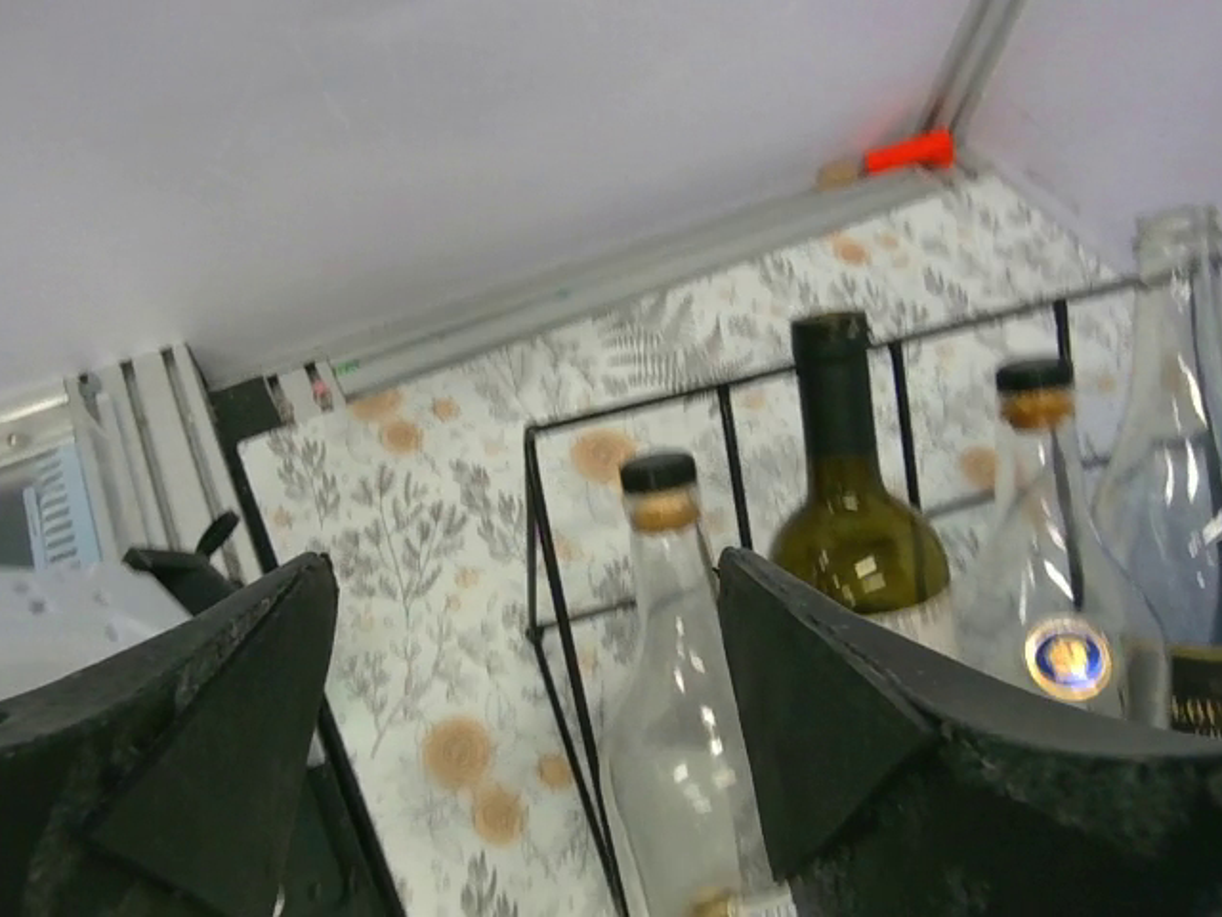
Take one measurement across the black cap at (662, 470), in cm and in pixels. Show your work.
Real span: about 2.7 cm
Endpoints: (622, 477), (696, 466)
Apparent span = sqrt((696 - 622)^2 + (477 - 466)^2) = 75 px
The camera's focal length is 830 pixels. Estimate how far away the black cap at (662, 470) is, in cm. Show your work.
Distance = focal length * real span / apparent span = 830 * 2.7 / 75 = 29.9 cm
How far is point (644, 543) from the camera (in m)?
0.316
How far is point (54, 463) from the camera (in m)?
0.562
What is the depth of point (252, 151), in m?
0.532
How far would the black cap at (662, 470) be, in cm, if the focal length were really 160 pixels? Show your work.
Distance = focal length * real span / apparent span = 160 * 2.7 / 75 = 5.8 cm
